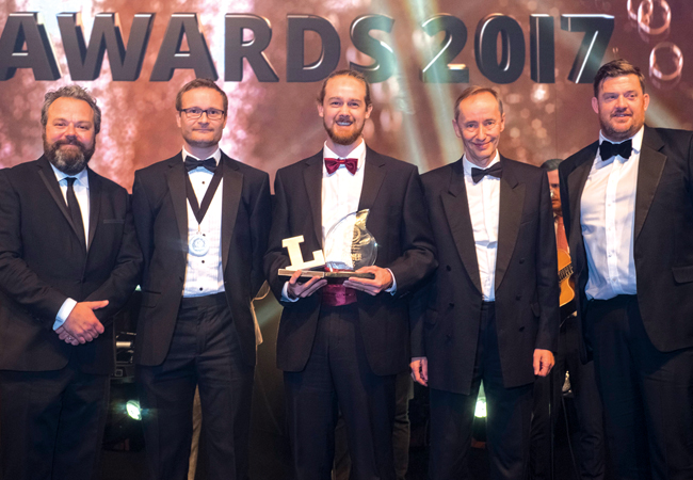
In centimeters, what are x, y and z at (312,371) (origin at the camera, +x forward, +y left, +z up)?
(255, 14, -56)

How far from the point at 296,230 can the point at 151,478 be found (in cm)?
129

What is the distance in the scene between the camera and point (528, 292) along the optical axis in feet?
8.55

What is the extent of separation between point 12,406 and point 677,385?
2871 millimetres

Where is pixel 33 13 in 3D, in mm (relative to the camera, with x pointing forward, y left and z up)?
(4152, 2182, 1579)

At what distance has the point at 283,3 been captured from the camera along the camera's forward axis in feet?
13.7

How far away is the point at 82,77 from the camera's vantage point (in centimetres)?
416

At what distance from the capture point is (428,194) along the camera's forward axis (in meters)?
2.79

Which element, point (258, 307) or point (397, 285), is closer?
point (397, 285)

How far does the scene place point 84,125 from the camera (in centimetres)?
296

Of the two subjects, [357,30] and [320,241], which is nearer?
[320,241]

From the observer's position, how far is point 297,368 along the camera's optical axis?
2.54m

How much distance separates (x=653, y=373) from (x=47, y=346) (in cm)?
265

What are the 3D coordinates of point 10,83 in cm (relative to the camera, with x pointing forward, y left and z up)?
(416, 235, 109)

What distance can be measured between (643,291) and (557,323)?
375 mm

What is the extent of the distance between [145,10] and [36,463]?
3003 millimetres

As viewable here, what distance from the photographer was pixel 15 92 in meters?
4.16

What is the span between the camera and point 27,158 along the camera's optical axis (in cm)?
418

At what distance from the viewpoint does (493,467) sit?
2.59m

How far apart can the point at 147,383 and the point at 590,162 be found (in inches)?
89.9

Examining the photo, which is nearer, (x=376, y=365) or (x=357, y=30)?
(x=376, y=365)
